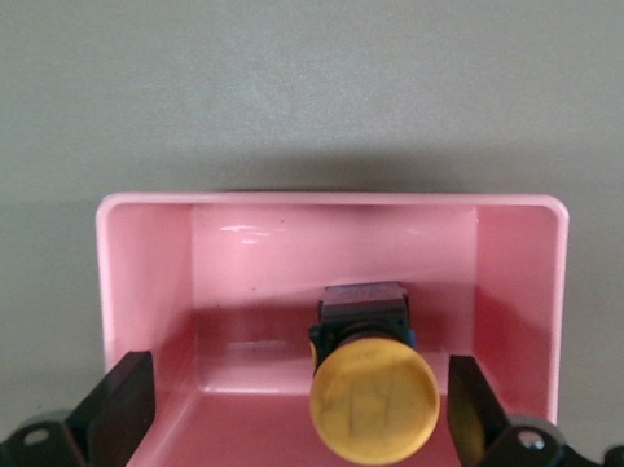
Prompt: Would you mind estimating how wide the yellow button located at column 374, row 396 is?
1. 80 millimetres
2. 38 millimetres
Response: 2

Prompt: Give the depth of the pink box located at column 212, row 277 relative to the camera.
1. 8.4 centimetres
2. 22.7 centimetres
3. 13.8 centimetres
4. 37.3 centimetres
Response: 2

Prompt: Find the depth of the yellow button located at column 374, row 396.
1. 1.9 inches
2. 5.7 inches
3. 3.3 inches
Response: 2

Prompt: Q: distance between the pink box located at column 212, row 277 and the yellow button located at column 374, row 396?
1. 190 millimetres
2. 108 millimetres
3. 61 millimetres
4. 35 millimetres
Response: 2

